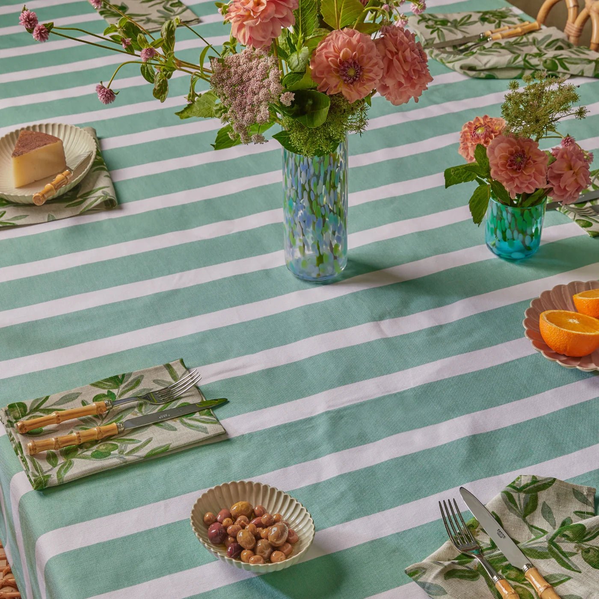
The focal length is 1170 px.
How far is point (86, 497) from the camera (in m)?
1.21
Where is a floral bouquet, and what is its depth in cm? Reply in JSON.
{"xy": [522, 164], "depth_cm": 139.9}
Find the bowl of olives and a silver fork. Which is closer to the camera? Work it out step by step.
Bowl of olives: pixel (252, 526), depth ≈ 114.2 cm
Silver fork: pixel (109, 404), depth ≈ 129.1 cm
Compare the depths: 114.2 < 129.1
Closer: bowl of olives
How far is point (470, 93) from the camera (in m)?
1.92
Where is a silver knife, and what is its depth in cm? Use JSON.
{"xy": [120, 426], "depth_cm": 126.8}
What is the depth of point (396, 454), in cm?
126.0
